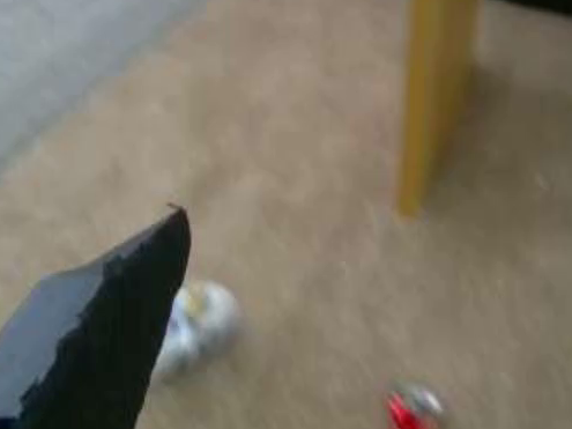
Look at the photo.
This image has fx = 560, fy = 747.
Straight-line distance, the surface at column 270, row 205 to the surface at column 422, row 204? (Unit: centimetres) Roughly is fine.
Roughly 21 cm
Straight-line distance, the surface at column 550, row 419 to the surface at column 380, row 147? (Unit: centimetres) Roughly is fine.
Roughly 41 cm
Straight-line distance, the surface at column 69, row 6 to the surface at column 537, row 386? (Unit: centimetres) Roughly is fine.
Roughly 106 cm
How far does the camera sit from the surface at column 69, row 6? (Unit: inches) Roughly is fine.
Roughly 48 in
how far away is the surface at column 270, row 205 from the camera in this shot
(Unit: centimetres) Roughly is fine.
Roughly 77 cm
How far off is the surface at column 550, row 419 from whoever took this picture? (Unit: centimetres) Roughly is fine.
Roughly 53 cm
